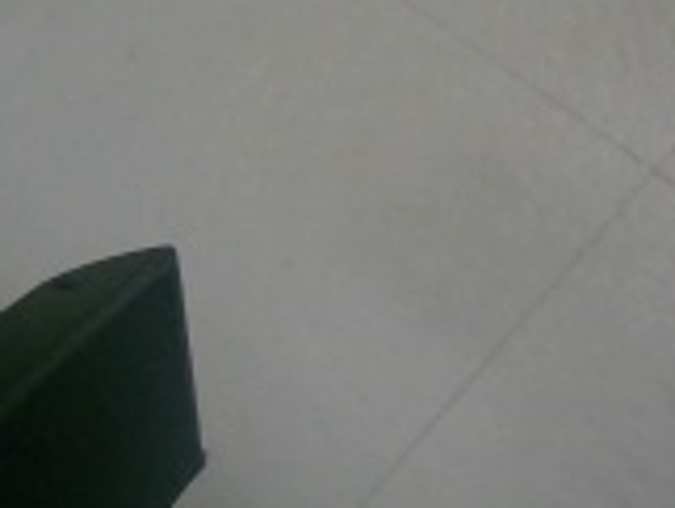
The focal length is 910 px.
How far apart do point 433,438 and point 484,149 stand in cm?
6.0

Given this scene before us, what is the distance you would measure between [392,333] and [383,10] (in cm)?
7.7

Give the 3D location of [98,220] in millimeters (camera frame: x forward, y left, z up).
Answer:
(218, 51, 8)

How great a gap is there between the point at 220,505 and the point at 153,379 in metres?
0.096

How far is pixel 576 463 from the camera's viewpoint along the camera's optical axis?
0.157 m

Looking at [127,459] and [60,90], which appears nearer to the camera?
[127,459]

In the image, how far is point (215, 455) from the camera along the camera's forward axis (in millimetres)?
185

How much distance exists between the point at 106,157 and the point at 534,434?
11.9cm

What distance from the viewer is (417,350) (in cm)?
17.7

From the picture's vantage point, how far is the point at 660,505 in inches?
5.83

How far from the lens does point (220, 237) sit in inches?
8.04

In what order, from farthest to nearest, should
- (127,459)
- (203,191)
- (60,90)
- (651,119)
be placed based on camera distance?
(60,90)
(203,191)
(651,119)
(127,459)

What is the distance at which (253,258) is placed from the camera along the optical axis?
0.199 metres

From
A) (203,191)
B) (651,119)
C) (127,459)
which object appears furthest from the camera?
(203,191)

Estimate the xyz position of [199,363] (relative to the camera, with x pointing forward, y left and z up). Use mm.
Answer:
(194, 26, -22)

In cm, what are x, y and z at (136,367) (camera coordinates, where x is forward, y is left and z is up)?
(8.9, 1.7, -1.0)

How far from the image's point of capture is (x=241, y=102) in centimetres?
21.6

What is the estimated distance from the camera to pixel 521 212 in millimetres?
178

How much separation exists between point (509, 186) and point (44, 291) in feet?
0.358

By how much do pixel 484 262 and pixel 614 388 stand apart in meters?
0.036

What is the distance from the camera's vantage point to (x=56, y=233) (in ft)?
0.725

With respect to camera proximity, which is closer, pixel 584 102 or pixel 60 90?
pixel 584 102
